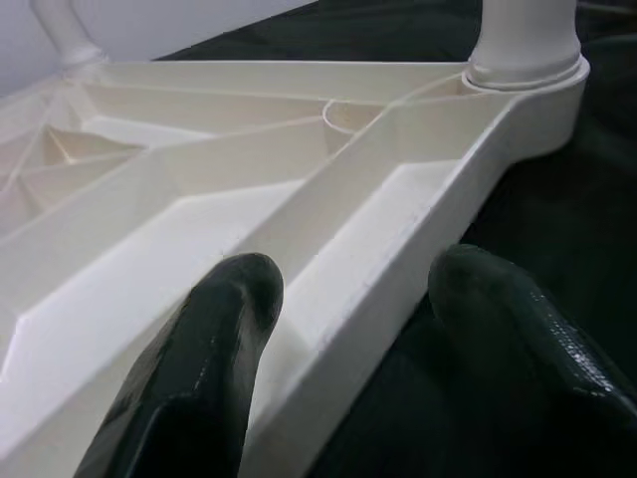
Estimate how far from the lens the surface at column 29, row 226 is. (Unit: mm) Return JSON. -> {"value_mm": 188}
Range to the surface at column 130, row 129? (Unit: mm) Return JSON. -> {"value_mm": 340}
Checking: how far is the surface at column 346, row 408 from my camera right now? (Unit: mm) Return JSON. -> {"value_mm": 117}
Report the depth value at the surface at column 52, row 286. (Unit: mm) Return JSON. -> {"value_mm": 193}
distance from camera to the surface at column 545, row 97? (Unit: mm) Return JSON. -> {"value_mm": 170}
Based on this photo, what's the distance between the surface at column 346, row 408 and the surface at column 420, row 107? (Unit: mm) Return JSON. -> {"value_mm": 136}
